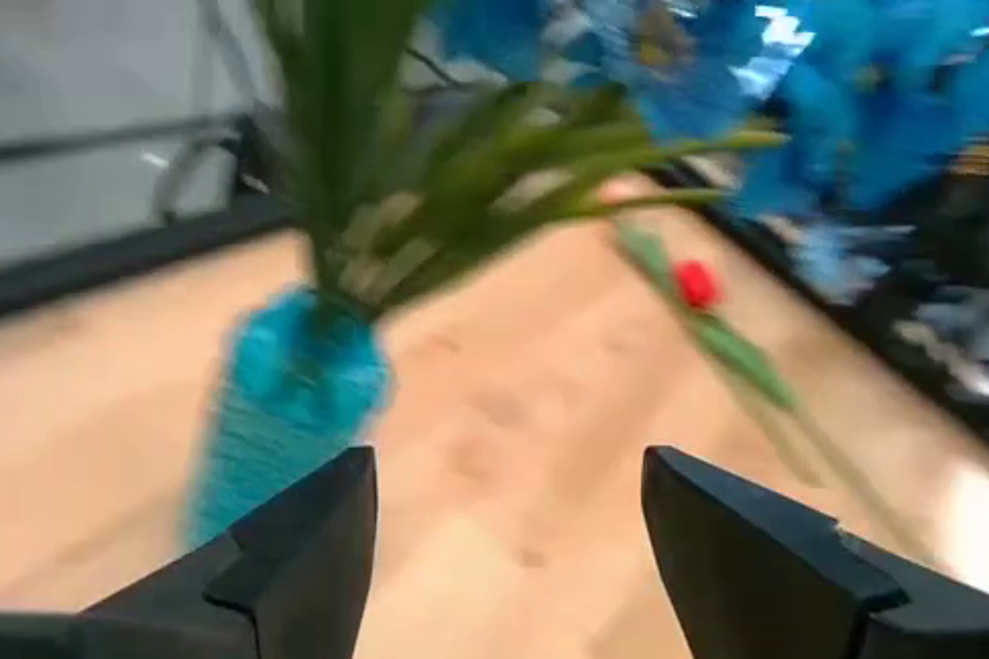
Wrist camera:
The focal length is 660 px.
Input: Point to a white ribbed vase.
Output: No white ribbed vase visible.
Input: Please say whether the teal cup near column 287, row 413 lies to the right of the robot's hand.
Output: No.
